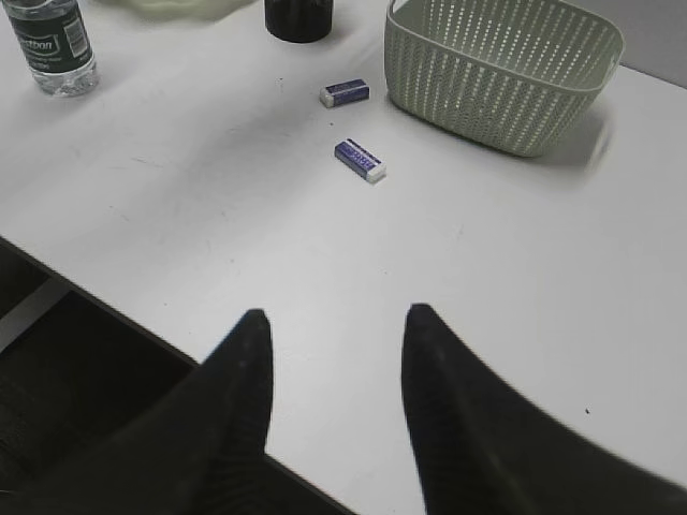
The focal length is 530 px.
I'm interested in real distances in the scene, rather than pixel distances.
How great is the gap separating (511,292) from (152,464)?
378 millimetres

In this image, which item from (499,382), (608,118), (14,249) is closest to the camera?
(499,382)

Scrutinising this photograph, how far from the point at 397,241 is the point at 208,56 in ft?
1.008

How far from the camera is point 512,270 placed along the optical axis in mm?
422

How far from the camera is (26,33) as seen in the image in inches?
18.12

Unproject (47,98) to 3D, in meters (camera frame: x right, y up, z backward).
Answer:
(-0.285, 0.134, -0.508)

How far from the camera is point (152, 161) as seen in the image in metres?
0.468

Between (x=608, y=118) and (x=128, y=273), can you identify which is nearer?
(x=128, y=273)

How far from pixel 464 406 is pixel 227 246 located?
35.7 centimetres

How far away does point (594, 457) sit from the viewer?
2.60 inches

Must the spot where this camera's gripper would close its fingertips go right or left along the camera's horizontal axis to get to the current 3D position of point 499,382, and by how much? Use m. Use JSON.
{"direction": "right", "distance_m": 0.027}

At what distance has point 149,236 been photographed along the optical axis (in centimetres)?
41.8

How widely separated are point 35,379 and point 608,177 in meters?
1.158

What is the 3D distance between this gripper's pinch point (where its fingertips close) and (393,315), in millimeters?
272

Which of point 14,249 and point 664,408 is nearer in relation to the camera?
point 664,408

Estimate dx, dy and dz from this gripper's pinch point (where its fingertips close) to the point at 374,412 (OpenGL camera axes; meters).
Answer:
(0.020, -0.089, -0.223)

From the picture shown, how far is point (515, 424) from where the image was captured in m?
0.074

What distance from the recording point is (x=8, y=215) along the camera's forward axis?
42.1cm

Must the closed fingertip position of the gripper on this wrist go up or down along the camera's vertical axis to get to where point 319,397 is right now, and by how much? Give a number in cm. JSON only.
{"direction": "down", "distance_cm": 8.0}

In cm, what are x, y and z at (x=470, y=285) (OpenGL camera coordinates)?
(9.7, -3.8, -41.1)

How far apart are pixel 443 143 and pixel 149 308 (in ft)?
1.009

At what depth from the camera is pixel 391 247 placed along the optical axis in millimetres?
429

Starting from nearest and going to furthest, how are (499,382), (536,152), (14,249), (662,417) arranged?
(499,382) < (662,417) < (14,249) < (536,152)

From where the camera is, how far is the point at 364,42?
610 mm

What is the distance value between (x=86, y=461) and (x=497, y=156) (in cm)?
49.0

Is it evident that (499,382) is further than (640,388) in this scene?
No

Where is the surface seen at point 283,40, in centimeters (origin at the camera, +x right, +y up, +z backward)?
(-7.0, 22.4, -59.9)
